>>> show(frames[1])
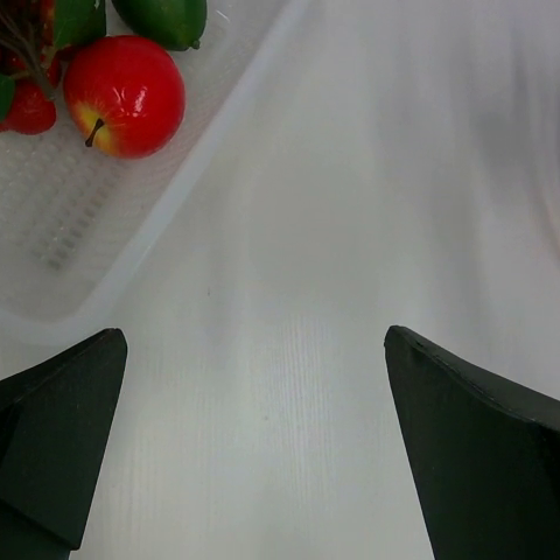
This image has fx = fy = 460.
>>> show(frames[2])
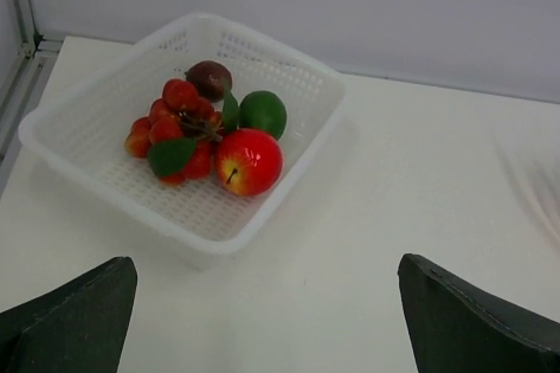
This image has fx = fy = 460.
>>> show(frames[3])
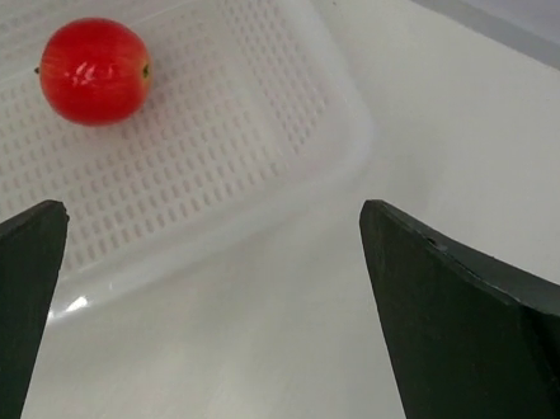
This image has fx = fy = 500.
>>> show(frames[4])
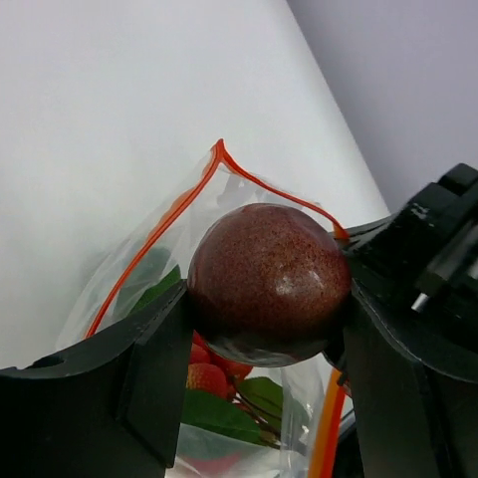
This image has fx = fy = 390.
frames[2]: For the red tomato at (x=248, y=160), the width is three inches.
